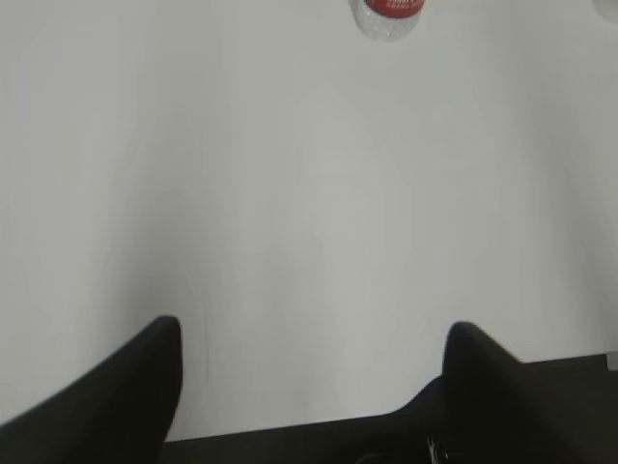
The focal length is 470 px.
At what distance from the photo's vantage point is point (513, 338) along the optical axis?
383 millimetres

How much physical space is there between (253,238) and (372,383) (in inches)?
5.92

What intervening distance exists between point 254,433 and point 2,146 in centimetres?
32.9

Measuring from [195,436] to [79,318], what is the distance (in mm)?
128

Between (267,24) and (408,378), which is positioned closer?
(408,378)

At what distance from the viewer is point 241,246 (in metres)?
0.401

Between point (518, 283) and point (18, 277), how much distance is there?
0.407 m

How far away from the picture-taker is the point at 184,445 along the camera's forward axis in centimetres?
34.1

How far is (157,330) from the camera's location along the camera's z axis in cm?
10.2

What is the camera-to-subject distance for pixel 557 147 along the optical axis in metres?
0.454

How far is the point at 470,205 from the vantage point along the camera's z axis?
42.6cm

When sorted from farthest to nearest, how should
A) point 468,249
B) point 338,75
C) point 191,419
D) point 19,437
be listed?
point 338,75 > point 468,249 > point 191,419 > point 19,437

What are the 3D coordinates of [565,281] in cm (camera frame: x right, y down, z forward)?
(21.6, 5.5, 40.4)

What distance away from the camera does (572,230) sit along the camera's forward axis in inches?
16.63

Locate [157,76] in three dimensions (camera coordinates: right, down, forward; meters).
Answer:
(-0.146, -0.134, 0.461)

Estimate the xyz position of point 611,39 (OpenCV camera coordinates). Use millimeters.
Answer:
(321, -188, 508)

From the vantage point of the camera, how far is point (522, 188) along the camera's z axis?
43.5 cm

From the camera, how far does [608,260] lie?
41.3 cm

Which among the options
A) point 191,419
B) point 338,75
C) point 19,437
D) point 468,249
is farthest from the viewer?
point 338,75

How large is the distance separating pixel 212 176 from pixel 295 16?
20.0 centimetres

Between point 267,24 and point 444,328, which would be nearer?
point 444,328

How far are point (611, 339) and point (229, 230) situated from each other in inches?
12.79
